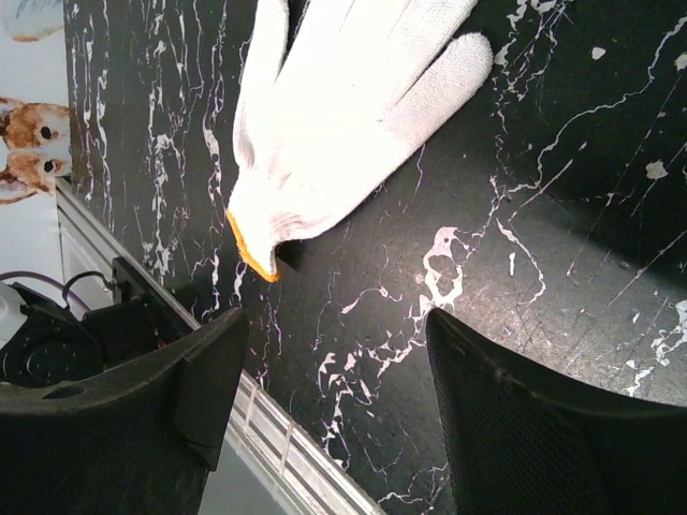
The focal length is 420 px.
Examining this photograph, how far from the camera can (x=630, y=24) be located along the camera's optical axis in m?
0.15

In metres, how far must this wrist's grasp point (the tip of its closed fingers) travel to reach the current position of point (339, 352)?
0.14

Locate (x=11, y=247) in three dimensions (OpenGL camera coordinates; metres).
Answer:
(-0.492, 0.022, -0.614)

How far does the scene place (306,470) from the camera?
33.7 centimetres

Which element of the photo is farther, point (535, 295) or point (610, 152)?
point (535, 295)

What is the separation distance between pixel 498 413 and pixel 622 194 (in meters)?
0.12

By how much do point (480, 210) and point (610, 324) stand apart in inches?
2.85

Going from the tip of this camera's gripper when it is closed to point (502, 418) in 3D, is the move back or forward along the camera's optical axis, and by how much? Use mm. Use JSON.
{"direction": "back", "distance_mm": 70}

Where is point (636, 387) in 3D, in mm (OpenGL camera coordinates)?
(119, -51, -169)

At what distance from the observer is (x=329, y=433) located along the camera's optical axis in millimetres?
308

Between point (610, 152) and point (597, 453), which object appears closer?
point (597, 453)

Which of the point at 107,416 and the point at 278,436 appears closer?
the point at 107,416

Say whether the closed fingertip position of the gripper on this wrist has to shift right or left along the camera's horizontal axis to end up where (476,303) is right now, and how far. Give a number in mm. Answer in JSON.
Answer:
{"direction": "right", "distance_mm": 68}

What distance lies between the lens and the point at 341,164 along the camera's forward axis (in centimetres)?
23.9

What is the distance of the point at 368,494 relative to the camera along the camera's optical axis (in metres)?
0.29

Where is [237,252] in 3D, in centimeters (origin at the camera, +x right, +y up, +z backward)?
(-8.6, 0.8, -33.9)

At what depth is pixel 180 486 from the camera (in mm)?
88

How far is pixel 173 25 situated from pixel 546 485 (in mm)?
393

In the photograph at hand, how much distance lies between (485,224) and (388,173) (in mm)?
57

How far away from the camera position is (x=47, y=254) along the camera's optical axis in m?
0.66

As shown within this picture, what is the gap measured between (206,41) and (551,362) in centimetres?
31.2

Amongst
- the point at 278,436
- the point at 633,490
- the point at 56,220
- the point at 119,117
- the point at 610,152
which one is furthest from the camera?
the point at 56,220

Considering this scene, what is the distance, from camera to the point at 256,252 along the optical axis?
28.7cm

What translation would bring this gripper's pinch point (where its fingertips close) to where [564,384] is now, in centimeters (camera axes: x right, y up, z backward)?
(4.5, -0.4, 6.9)

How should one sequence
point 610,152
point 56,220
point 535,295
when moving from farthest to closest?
point 56,220 → point 535,295 → point 610,152

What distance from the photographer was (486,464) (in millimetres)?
88

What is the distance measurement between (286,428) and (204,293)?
0.466 feet
